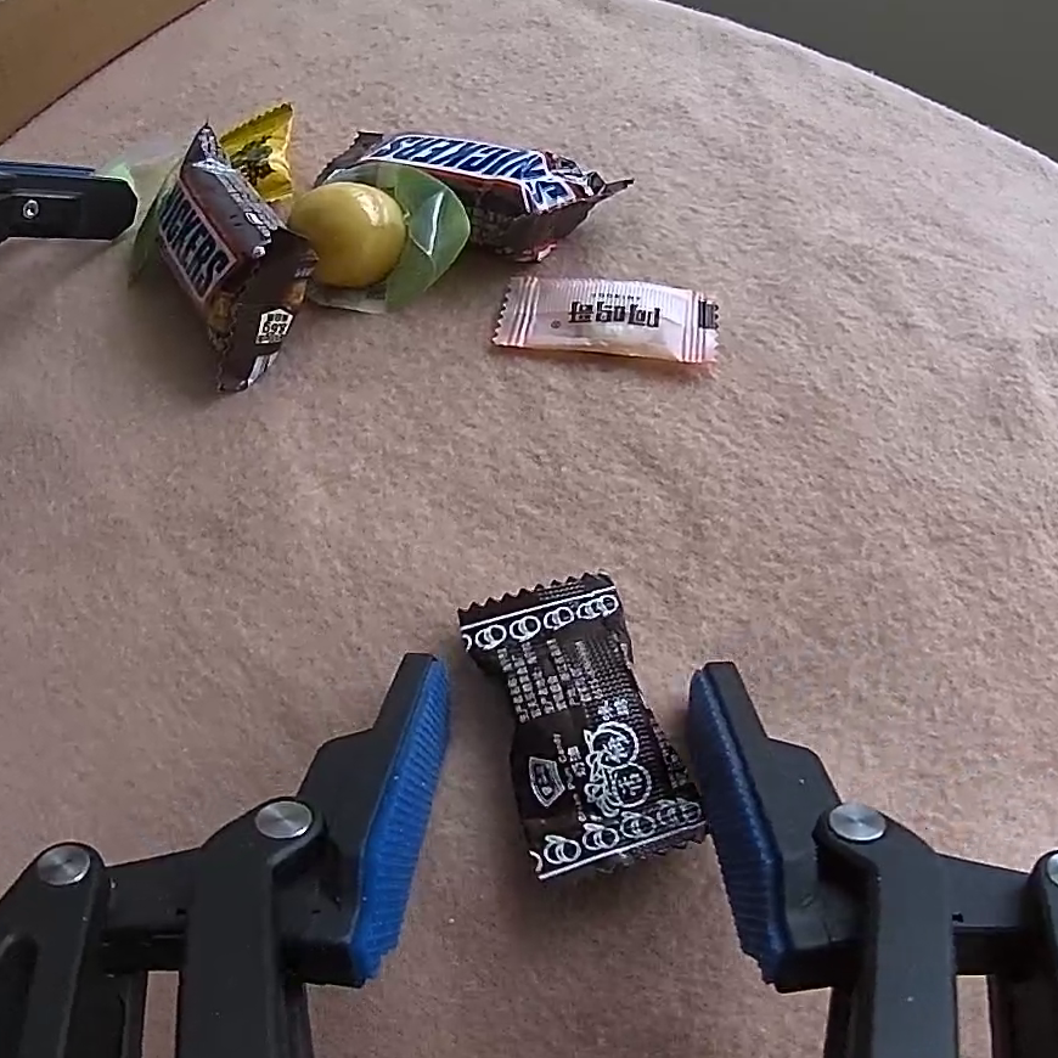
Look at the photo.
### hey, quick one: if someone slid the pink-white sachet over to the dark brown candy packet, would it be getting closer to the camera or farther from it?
closer

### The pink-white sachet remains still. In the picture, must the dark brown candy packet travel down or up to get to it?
up

